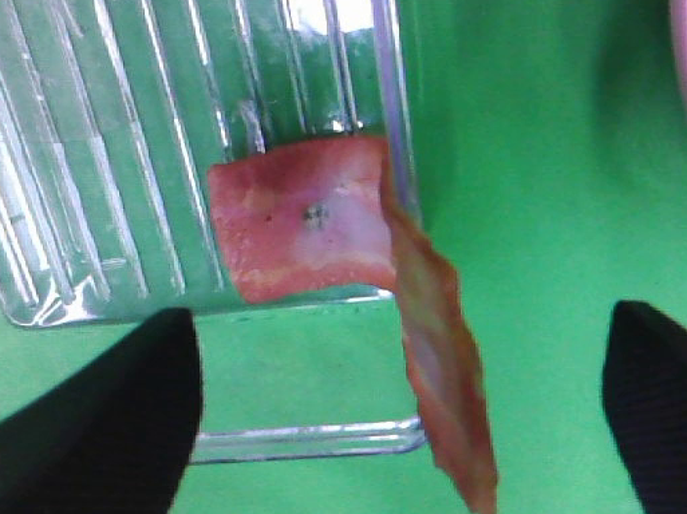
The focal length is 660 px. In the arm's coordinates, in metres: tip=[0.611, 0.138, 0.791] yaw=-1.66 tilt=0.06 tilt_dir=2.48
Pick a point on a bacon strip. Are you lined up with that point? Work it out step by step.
Bacon strip: at (311, 222)
Where the gripper would land: (404, 208)
Offset right in the image ≈ -0.025 m
Offset up in the image ≈ -0.003 m
Image right, in the arm's axes = (cos(yaw), sin(yaw)) = (cos(-1.66), sin(-1.66)) = (-0.089, -0.996)
Image up, in the arm's axes = (-sin(yaw), cos(yaw)) = (0.996, -0.089)
Move = offset right × image right + offset up × image up = -0.025 × (-0.089, -0.996) + (-0.003) × (0.996, -0.089) = (-0.001, 0.025) m
New position = tip + move = (0.611, 0.138) + (-0.001, 0.025) = (0.610, 0.163) m
Length of the move = √((-0.001)² + 0.025²) = 0.025 m
Lined up (within 0.02 m)? 0.025 ≥ 0.02, so no
